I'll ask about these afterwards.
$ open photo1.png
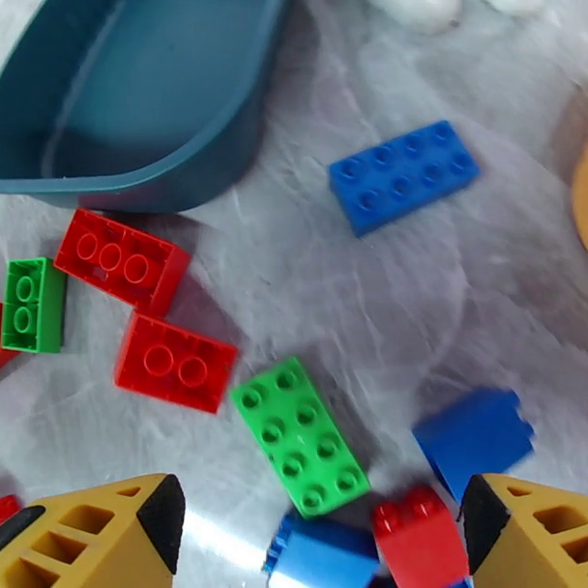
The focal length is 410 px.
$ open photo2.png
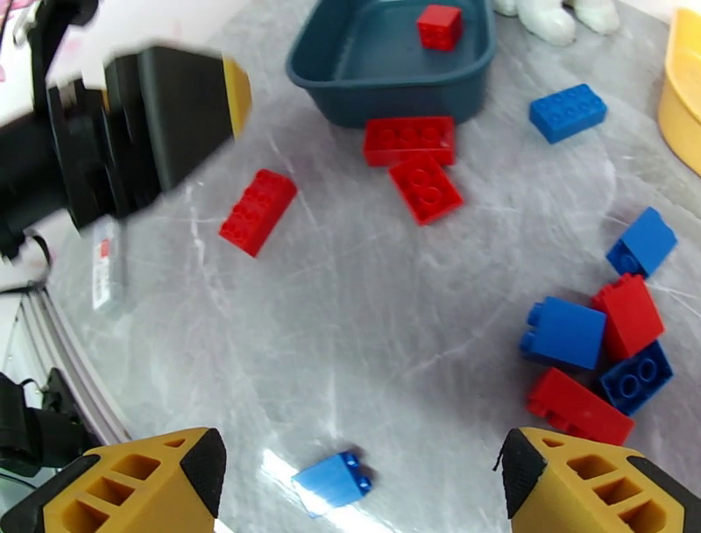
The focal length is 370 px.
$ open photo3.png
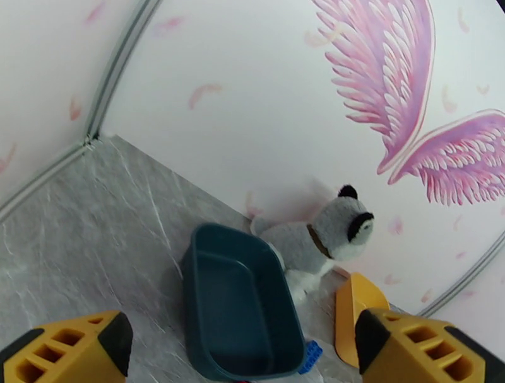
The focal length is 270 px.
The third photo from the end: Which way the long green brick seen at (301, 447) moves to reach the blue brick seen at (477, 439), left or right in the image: right.
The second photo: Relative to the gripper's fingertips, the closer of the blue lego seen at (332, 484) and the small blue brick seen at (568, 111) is the blue lego.
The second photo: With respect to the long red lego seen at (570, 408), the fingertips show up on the left side of the frame.
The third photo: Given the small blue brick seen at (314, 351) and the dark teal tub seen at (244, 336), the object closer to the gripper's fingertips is the dark teal tub.
